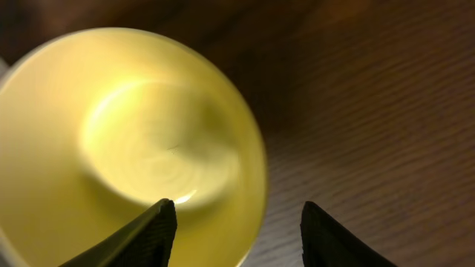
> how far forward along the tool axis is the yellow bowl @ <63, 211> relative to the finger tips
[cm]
Looks like 1.9 centimeters.
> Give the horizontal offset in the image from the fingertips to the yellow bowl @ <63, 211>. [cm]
8.6 centimeters left, more or less.
